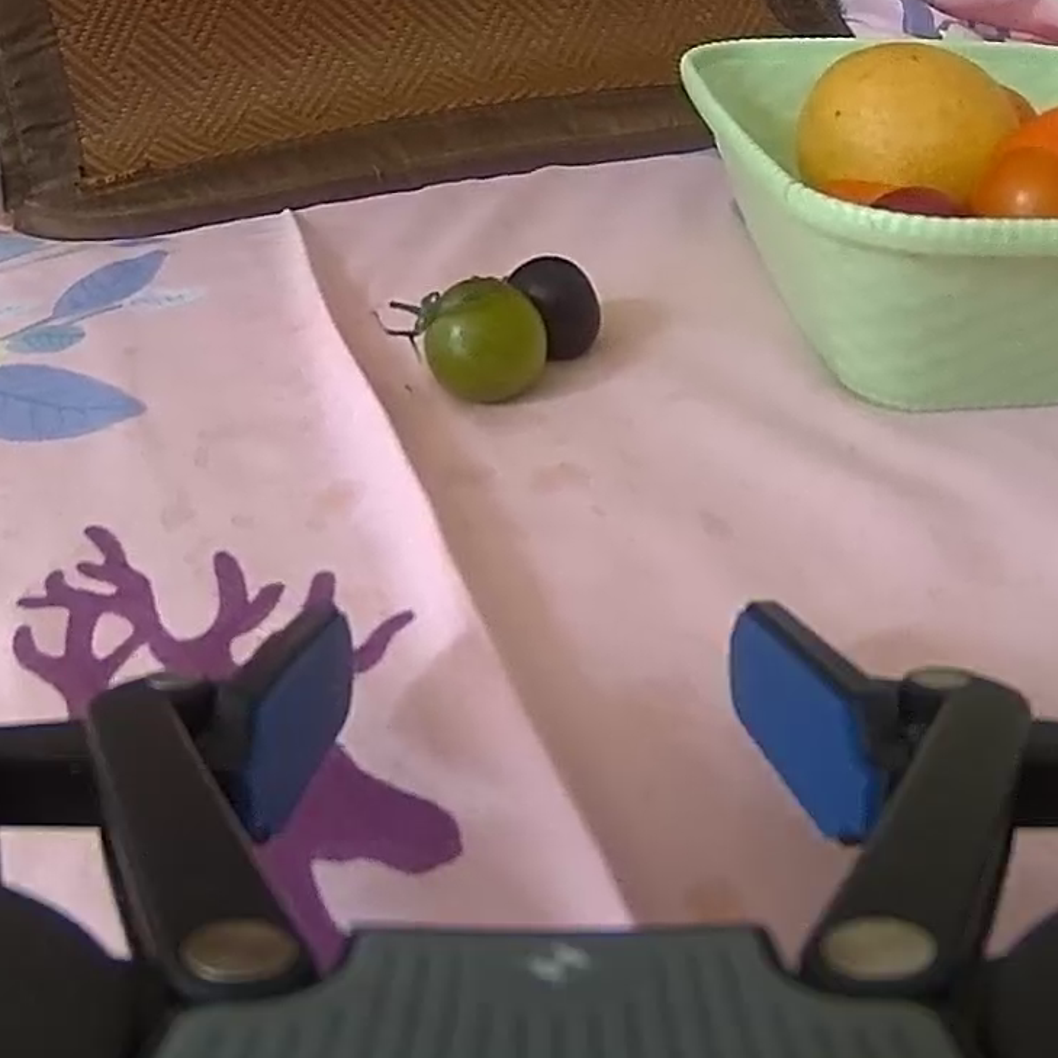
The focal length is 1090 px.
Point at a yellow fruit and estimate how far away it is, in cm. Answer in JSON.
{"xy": [906, 113], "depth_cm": 26.9}
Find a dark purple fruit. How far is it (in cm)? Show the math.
Location: (559, 285)
Edges: (538, 259), (586, 351)
Size in pixels = √((586 - 538)² + (351 - 259)²) = 104 px
True size ≈ 2.6 cm
Depth = focal length · true size / size in pixels = 1090 · 2.6 / 104 = 27.2 cm
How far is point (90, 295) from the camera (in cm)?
31.7
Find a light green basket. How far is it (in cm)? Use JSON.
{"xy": [922, 311], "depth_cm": 22.0}
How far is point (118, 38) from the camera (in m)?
0.420
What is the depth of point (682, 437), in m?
0.237
